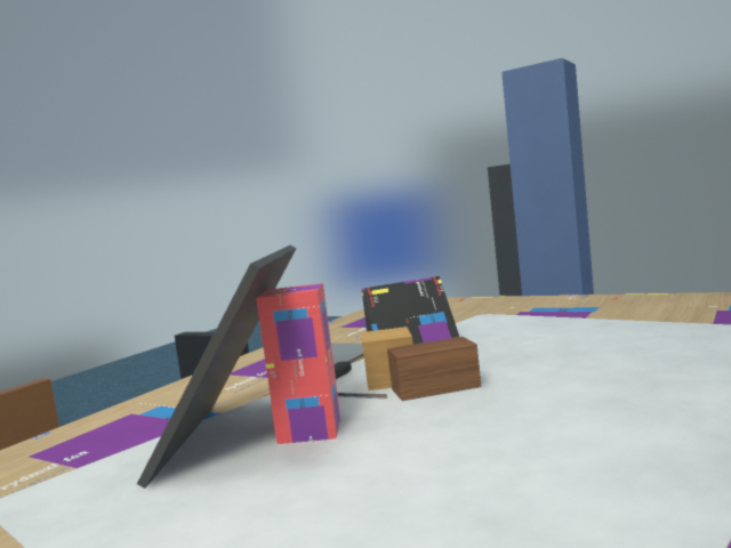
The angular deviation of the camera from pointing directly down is 83°.
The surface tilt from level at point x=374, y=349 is 90°.
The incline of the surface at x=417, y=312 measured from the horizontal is 59°.
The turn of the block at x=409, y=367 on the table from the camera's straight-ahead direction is 79°.
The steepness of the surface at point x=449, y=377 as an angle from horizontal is 90°.
